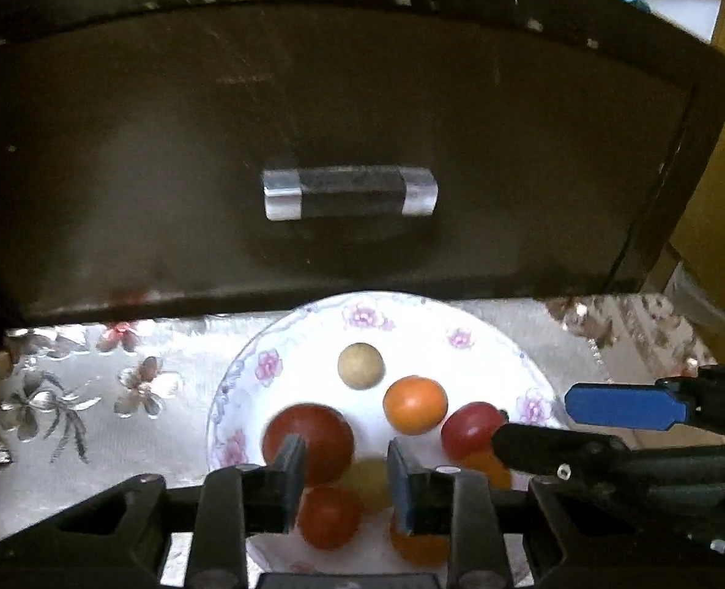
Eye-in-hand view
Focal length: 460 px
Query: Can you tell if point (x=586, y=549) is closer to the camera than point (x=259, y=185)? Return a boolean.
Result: true
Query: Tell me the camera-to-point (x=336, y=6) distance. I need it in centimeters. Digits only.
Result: 17.1
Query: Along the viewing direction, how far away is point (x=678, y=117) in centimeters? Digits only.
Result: 23.3
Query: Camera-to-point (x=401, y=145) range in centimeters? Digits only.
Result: 22.9
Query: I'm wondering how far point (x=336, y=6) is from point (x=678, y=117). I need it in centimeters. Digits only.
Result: 22.8
